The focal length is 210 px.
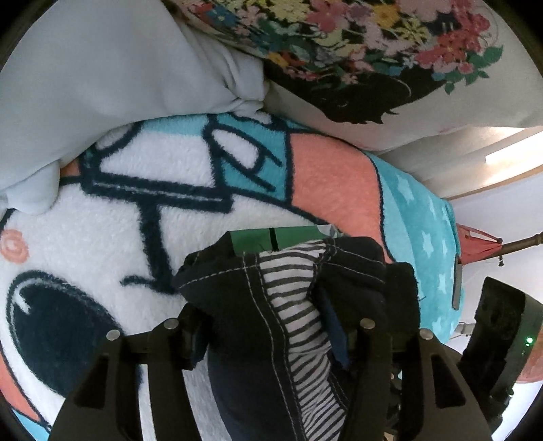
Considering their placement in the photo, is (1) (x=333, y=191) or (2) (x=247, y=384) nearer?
(2) (x=247, y=384)

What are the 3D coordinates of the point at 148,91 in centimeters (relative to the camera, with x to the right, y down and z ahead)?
(-6.6, -7.3, 8.0)

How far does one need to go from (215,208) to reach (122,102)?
0.087 metres

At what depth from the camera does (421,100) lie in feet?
0.266

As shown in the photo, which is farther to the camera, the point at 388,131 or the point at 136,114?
the point at 388,131

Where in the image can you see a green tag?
[272,239]

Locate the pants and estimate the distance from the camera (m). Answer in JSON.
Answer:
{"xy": [251, 315], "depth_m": 0.085}

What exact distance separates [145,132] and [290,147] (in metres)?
0.115

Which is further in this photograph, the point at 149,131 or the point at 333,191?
the point at 333,191

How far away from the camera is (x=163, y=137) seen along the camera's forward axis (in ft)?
0.381

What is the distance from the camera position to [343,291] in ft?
0.331

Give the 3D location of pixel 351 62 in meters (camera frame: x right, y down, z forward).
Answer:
(0.039, -0.079, 0.071)

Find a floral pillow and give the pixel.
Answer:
(373, 44)

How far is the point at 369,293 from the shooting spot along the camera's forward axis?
109mm

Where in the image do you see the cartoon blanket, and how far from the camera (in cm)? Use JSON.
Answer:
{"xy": [326, 176], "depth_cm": 18.1}

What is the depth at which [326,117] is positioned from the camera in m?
0.148

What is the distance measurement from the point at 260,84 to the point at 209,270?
125 mm

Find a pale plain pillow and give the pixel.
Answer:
(112, 78)

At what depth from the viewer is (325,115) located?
142mm

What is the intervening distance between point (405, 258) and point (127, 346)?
11.81 inches

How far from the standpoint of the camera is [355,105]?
0.366 feet

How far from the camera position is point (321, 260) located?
0.109m
